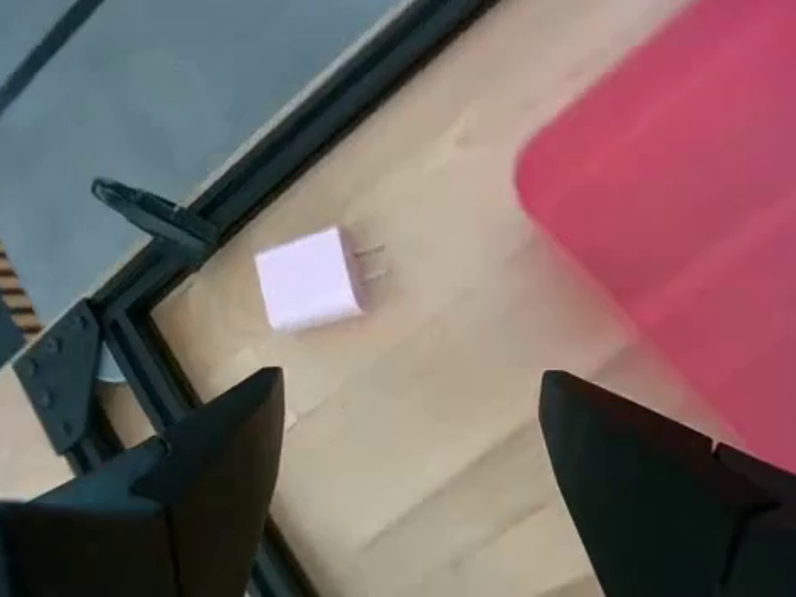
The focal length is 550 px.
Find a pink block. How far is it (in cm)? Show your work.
Location: (310, 280)
Edge pixels: (301, 238), (324, 324)
Size in pixels = √((324 - 301)² + (324 - 238)²) = 89 px
True size ≈ 3.9 cm
Depth = focal length × true size / size in pixels = 550 × 3.9 / 89 = 24.1 cm
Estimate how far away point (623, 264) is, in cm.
22.5
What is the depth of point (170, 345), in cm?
27.7
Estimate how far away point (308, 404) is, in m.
0.259
